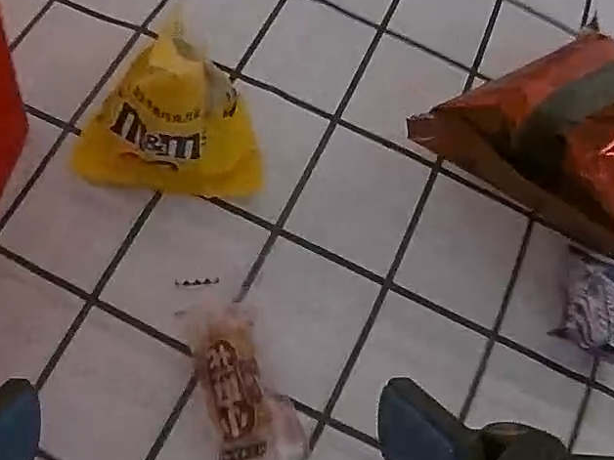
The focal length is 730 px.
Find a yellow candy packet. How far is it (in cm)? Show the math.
Location: (171, 128)
Edge pixels: (115, 85), (260, 185)
Size in the image = sqrt((260 - 115)^2 + (185 - 85)^2) = 176 px
Real size: about 5.5 cm
Depth = focal length * real size / size in the image = 730 * 5.5 / 176 = 22.8 cm
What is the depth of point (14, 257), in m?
0.22
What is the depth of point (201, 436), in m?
0.20
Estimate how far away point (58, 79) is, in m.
0.25
